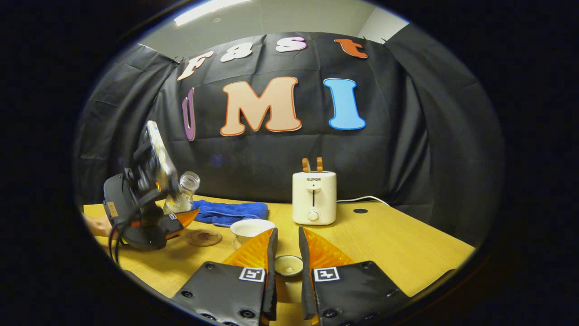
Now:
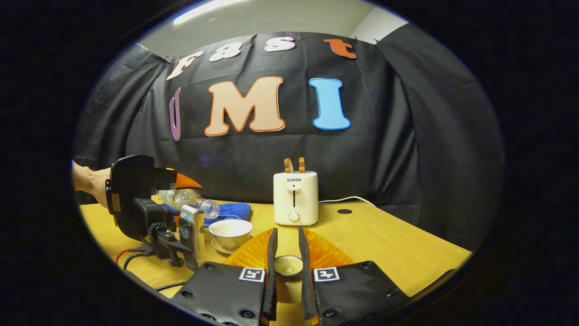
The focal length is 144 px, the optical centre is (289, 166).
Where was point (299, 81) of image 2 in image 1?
[313, 81]
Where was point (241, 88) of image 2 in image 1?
[256, 89]
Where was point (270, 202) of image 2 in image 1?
[288, 201]
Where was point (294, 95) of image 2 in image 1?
[309, 95]
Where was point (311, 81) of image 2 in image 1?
[325, 81]
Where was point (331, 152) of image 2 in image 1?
[347, 152]
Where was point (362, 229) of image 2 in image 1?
[378, 228]
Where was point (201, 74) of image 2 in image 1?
[213, 74]
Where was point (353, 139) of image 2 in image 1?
[369, 139]
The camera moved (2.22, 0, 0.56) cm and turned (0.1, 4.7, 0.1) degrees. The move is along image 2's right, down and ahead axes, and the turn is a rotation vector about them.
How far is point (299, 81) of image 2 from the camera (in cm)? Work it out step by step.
In image 1: (313, 81)
Lens distortion: too large to triangulate
Depth by eye ≈ 60.5 cm
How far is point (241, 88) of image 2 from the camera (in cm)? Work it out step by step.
In image 1: (256, 89)
Lens distortion: too large to triangulate
Depth by eye ≈ 61.2 cm
